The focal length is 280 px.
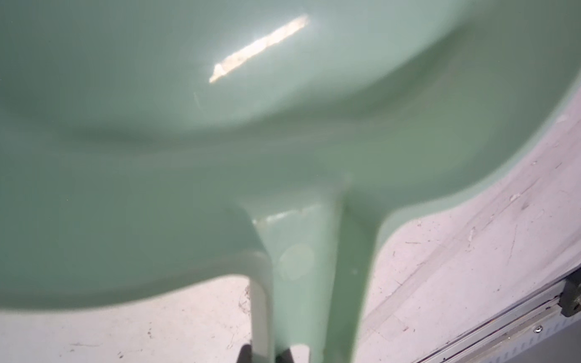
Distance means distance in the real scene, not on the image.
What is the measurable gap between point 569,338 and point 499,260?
29.2 cm

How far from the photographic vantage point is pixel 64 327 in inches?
4.65

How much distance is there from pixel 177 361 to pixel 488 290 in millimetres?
247

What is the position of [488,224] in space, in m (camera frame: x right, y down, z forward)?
(0.129, 0.027, 0.198)

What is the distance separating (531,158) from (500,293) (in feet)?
0.439

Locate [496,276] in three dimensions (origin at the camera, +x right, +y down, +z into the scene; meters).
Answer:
(0.163, 0.072, 0.238)

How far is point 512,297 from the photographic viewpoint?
26.8 cm

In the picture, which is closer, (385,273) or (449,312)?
(385,273)

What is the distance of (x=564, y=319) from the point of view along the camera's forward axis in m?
0.344

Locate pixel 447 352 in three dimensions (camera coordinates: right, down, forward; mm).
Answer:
(157, 163, 292)

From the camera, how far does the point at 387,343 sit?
23.1 centimetres

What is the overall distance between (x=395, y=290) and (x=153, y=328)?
155mm

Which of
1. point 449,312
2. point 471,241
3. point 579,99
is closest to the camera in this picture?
point 579,99

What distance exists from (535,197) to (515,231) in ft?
0.086

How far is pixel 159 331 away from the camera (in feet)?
0.457

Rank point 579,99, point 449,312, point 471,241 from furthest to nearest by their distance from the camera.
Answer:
1. point 449,312
2. point 471,241
3. point 579,99

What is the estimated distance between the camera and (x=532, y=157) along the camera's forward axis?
0.179 metres

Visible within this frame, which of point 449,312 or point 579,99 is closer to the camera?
point 579,99

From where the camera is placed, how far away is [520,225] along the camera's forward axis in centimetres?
21.2

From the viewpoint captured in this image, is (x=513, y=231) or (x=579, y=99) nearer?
(x=579, y=99)

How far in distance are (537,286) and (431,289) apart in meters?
0.138

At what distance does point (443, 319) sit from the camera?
244 mm

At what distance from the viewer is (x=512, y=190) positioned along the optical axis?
18.9 cm
